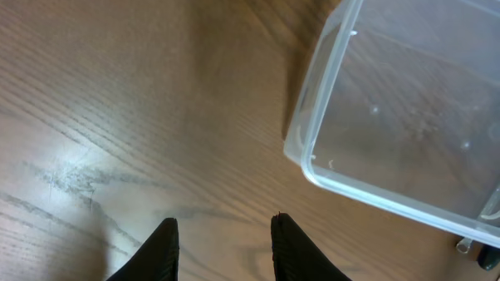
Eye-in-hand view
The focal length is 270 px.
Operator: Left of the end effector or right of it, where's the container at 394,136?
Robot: right
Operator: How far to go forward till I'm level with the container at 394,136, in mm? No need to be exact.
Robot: 240 mm
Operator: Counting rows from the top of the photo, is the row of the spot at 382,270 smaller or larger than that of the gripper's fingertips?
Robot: larger
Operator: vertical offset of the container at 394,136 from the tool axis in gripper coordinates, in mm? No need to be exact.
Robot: down: 87 mm
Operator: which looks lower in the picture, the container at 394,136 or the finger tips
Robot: the finger tips
